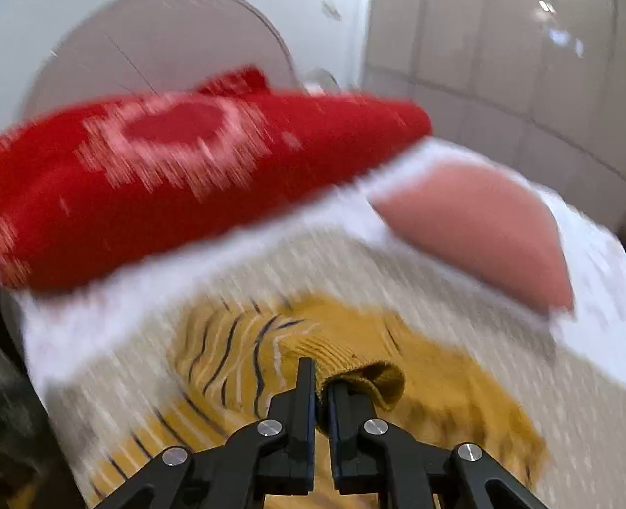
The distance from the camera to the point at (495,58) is 138.0 centimetres.
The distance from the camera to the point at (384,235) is 60.4 centimetres.
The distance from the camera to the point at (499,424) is 27.2 centimetres.
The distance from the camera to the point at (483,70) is 148.1 centimetres.
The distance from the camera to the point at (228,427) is 27.0 centimetres.
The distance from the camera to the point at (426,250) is 55.6 centimetres.
